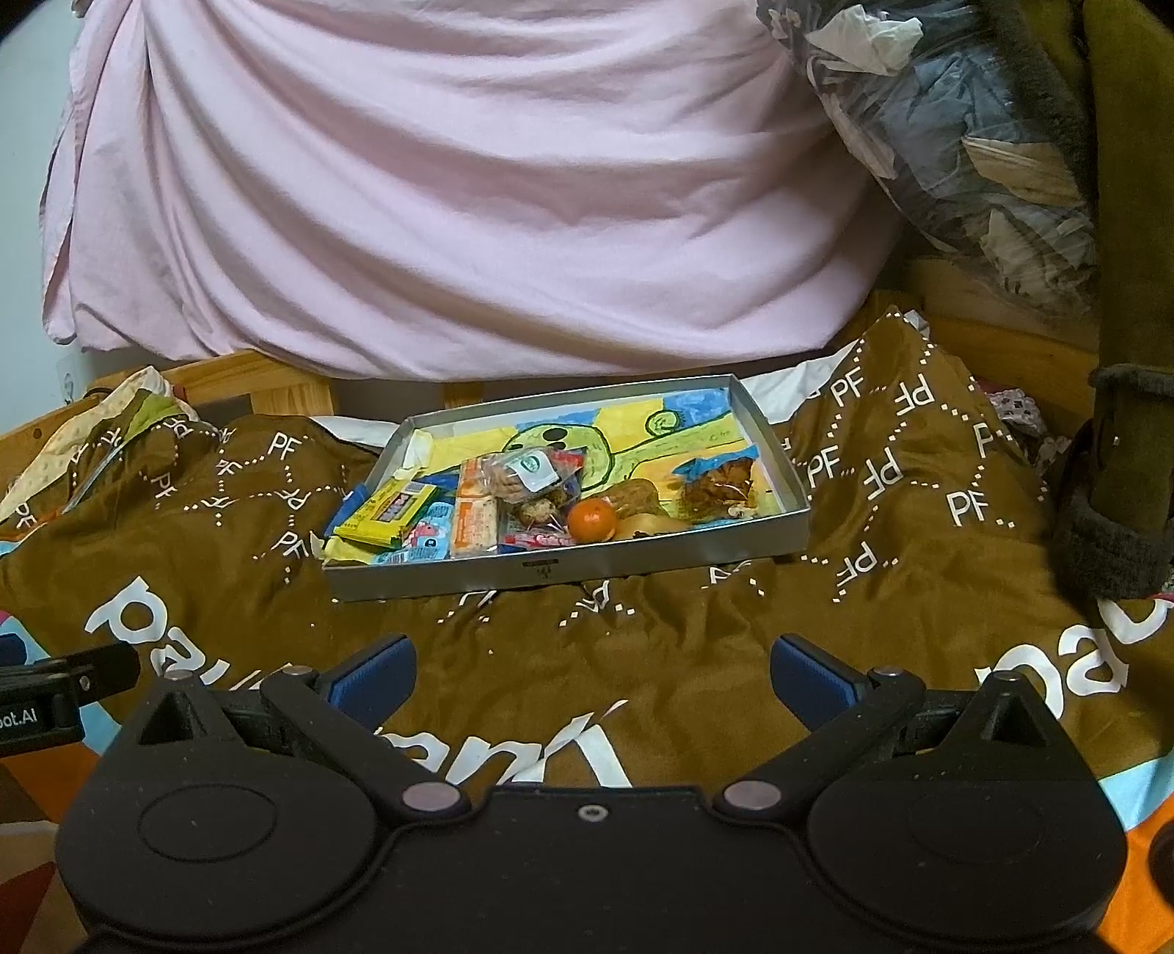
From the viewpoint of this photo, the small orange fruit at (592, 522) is 0.364m away.
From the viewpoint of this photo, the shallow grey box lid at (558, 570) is 0.365m away.
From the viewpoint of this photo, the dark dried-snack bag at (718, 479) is 0.397m away.
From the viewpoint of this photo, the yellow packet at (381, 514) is 0.421m away.
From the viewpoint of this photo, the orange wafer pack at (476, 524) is 0.396m away.
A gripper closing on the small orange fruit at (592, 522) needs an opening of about 0.035m.
